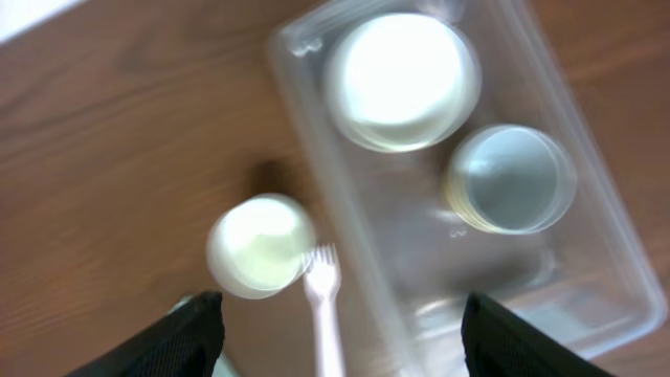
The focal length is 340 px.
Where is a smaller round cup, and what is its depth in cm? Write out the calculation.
Position in the image: (510, 184)
Edge pixels: (505, 232), (516, 126)
Size in the image = √((516 - 505)² + (232 - 126)²) = 107 px
Real size ≈ 7.4 cm
Depth = focal length × real size / size in the image = 340 × 7.4 / 107 = 23.5 cm
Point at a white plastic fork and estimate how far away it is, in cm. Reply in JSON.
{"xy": [321, 273], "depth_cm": 35.3}
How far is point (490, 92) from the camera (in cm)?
34.7
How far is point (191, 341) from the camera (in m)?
0.077
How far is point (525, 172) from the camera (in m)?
0.242
